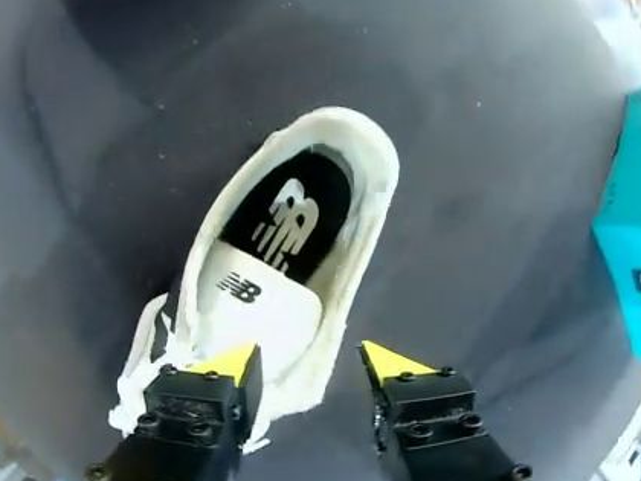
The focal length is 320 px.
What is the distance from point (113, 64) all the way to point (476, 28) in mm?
341

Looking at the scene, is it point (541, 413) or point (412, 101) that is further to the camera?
point (541, 413)

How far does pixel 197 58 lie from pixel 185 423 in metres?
0.241

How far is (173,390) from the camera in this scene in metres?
0.079

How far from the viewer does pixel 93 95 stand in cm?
19.4

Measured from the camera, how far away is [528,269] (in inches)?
10.74

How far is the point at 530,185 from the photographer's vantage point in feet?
0.872

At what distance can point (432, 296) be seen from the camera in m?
0.255

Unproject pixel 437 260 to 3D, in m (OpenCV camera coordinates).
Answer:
(0.096, 0.017, 0.253)

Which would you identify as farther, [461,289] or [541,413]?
[541,413]

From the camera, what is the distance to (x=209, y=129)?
0.214 metres

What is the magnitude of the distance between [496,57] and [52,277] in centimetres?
46.0

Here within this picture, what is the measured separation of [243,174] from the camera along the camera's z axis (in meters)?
0.146

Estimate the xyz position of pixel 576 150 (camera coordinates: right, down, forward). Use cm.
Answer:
(30.1, -10.0, 27.7)

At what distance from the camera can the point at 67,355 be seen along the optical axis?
20.5cm

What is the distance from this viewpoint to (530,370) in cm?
28.8

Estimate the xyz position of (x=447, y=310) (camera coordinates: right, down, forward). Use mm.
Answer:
(110, 61, 259)

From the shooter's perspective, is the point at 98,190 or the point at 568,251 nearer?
the point at 98,190

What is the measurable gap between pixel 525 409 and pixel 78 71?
0.588 meters

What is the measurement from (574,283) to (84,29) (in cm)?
57.7

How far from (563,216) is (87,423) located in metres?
0.532
